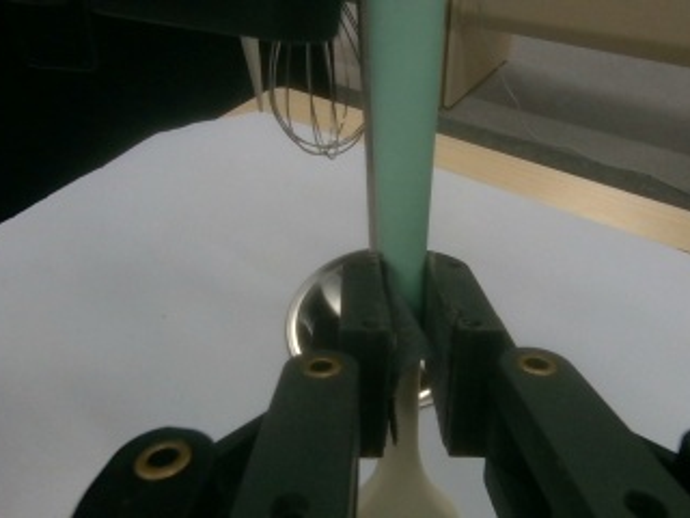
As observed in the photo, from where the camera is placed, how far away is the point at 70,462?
287mm

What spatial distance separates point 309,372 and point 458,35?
185.1 centimetres

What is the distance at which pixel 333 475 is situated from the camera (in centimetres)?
5.2

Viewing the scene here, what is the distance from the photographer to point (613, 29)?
4.515 feet

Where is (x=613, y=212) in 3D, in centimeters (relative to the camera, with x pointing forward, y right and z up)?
(44.3, 25.9, 4.5)

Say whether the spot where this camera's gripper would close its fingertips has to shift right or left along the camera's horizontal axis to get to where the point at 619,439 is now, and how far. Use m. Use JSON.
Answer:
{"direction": "right", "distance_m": 0.022}

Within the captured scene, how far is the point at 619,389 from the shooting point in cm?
29.8

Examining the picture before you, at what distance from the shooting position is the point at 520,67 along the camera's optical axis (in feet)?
6.924

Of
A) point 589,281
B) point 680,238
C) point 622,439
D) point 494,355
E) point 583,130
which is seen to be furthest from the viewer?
point 583,130

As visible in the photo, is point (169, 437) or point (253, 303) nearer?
point (169, 437)

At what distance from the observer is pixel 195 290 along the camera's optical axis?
0.373 metres

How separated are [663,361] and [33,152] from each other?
63.1 cm

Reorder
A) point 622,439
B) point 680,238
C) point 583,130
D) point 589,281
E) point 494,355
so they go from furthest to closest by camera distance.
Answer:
point 583,130, point 680,238, point 589,281, point 494,355, point 622,439

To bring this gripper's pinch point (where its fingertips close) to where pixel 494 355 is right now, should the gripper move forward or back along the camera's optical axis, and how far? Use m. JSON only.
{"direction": "back", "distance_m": 0.034}

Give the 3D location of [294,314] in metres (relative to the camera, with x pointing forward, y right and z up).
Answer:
(0.340, -0.036, -0.040)

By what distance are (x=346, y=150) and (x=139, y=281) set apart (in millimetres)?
241

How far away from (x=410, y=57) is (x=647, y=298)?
1.168 ft

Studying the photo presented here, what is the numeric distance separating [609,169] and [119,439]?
5.574 ft

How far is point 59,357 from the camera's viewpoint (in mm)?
338

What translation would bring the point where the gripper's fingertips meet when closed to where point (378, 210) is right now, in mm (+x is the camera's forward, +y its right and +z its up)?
(-21, -5, 16)

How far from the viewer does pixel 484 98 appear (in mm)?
1943

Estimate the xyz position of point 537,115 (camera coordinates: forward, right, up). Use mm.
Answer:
(1837, 769, 570)

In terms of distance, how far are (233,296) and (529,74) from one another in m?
2.110

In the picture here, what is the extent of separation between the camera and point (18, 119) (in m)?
0.514

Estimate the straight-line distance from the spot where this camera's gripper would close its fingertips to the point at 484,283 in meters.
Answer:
0.271

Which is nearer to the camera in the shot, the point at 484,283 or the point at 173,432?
the point at 173,432

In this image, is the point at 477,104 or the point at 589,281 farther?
the point at 477,104
